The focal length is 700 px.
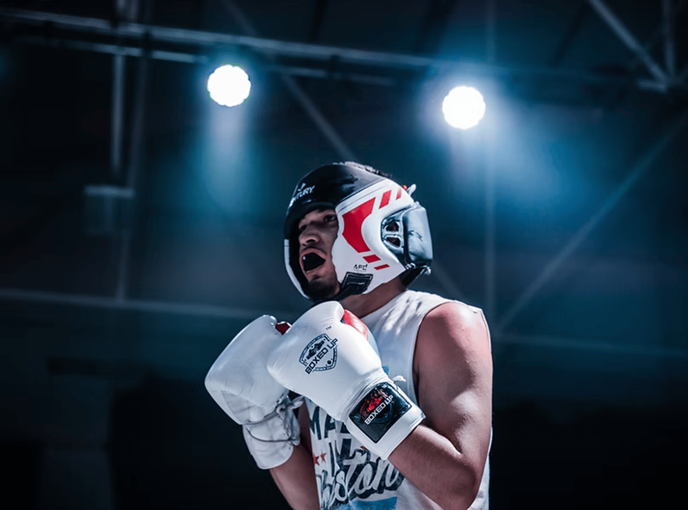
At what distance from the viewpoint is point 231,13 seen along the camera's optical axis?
189 inches

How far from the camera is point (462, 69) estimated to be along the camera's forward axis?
4.32m

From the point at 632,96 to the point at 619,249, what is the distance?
206 cm

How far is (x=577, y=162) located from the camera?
5.98 metres

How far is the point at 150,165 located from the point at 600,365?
4.11 m

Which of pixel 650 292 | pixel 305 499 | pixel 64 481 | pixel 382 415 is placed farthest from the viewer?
pixel 650 292

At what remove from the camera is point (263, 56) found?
4.34 meters

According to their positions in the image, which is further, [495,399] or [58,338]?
[58,338]

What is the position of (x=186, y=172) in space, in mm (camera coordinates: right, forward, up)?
(-1337, 5914, 701)

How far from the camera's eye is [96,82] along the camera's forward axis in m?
5.86

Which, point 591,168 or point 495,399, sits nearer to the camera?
point 495,399

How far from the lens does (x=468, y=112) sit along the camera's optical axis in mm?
4152

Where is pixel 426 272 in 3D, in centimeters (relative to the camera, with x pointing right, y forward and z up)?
(25, 211, -5)

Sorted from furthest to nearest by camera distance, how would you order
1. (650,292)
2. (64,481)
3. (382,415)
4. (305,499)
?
(650,292) > (64,481) > (305,499) > (382,415)

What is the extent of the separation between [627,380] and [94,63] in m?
5.08

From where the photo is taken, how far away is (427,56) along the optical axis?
14.5ft

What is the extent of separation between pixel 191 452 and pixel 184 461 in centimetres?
8

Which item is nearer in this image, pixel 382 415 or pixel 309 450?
pixel 382 415

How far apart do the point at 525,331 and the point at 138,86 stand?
11.4 ft

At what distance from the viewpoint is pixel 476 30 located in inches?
237

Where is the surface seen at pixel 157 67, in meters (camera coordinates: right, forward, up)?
(-1.53, 5.73, 1.54)

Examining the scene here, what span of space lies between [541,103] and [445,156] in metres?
1.50

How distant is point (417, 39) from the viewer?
19.5ft
